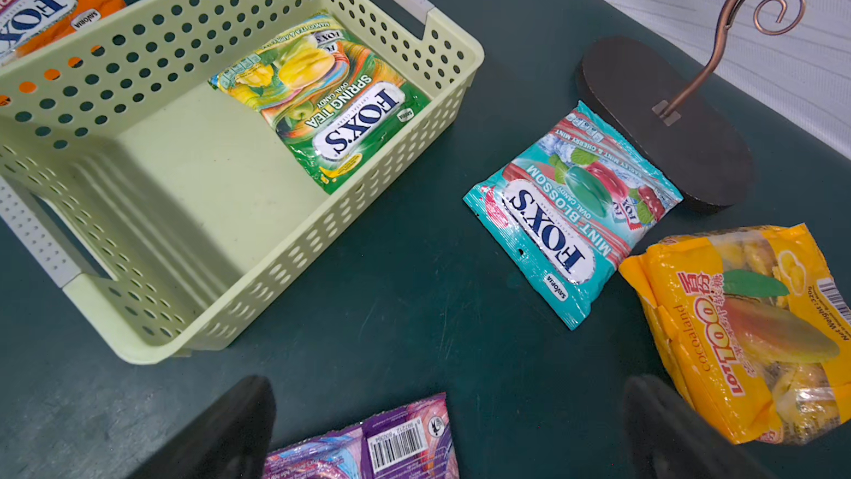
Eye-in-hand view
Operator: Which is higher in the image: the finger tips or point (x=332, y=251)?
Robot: Point (x=332, y=251) is higher in the image.
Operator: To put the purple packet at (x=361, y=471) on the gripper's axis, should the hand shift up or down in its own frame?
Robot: In the end effector's frame, pointing straight at the purple packet at (x=361, y=471) requires the gripper to move down.
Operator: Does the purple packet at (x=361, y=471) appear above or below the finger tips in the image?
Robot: The purple packet at (x=361, y=471) appears below the finger tips in the image.
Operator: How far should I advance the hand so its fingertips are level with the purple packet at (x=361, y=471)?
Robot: The along-axis distance from the fingertips to the purple packet at (x=361, y=471) works out to 2.7 in.
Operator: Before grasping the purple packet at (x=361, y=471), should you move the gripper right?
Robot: no
